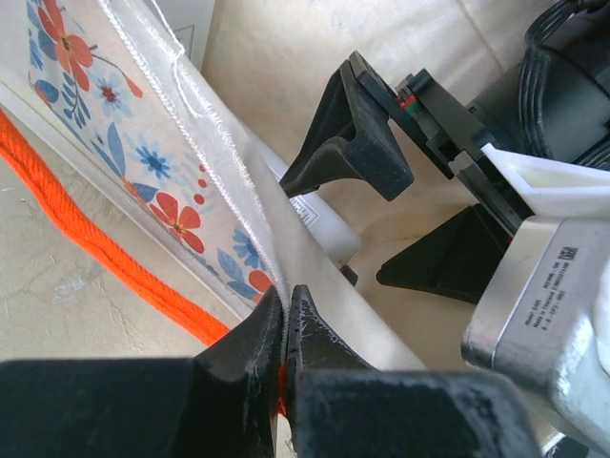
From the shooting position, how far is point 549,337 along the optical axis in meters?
0.08

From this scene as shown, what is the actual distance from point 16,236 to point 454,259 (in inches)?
11.44

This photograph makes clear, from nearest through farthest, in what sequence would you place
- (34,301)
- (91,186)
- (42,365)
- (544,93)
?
1. (42,365)
2. (544,93)
3. (34,301)
4. (91,186)

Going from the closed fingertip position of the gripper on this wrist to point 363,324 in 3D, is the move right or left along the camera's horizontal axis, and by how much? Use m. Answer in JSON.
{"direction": "right", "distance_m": 0.031}

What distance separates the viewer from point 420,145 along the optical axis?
155 mm

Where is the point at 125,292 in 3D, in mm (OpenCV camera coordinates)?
(-137, 45, 273)

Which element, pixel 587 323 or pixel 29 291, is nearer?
pixel 587 323

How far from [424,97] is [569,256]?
0.337ft

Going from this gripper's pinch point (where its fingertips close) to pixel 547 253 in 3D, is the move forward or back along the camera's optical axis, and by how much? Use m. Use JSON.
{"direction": "back", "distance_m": 0.060}

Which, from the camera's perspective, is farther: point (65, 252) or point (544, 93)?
point (65, 252)

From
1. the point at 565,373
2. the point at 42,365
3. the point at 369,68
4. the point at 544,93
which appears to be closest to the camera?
the point at 42,365

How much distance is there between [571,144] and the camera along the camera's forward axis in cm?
12.3

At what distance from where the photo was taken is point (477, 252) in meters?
0.20

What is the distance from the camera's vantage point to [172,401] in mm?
31

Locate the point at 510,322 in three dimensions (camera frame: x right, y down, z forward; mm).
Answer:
(47, 21, 85)

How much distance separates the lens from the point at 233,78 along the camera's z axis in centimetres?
28.6

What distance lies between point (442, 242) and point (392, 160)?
130mm

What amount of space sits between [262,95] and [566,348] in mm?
260

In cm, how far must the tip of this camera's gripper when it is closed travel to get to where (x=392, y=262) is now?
11.5

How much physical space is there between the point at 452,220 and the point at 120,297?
23.8cm

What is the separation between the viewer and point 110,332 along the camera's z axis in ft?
0.87

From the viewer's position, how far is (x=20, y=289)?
0.25m

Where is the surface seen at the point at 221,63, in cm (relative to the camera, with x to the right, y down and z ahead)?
(-6.8, -13.0, 28.3)

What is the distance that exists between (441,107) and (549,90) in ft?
0.12

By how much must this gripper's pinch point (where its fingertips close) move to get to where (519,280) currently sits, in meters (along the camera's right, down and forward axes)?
(0.060, -0.013, -0.058)

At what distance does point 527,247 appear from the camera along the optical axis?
0.09m

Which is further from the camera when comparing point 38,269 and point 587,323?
point 38,269
